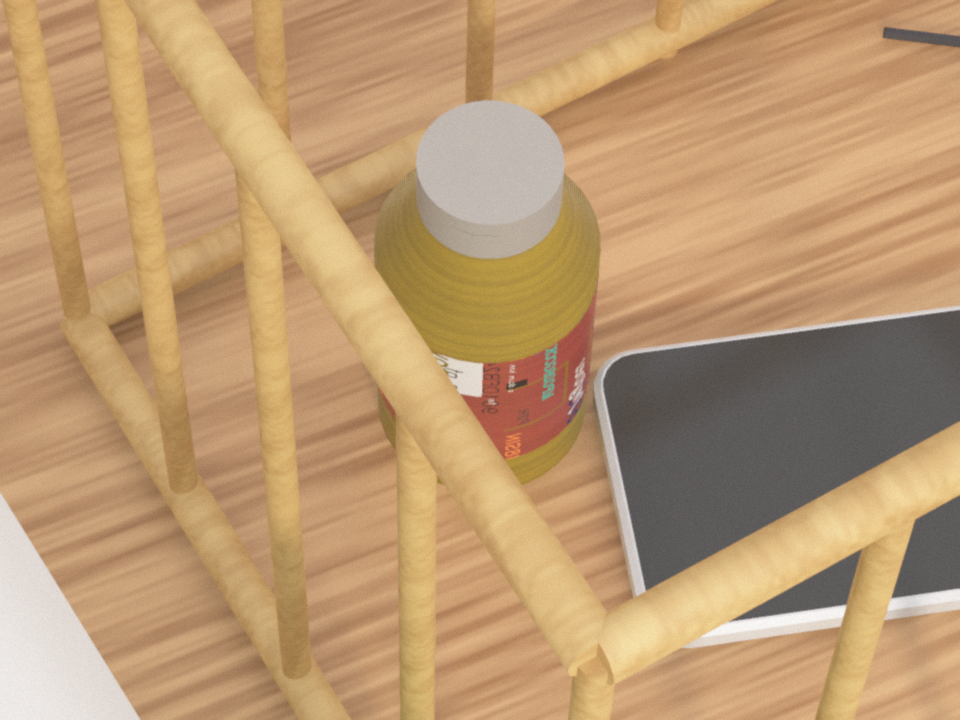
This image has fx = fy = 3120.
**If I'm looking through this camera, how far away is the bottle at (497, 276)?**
Around 25.0 inches.

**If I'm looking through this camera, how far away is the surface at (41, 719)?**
Around 12.6 inches.

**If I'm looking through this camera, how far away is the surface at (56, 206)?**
Around 26.3 inches.

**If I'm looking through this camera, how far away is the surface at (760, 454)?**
Around 27.6 inches.

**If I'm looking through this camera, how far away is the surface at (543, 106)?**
Around 29.4 inches.

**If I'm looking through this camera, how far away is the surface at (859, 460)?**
Around 27.5 inches.

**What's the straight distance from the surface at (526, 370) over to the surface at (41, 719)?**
Best guess: 13.5 inches.

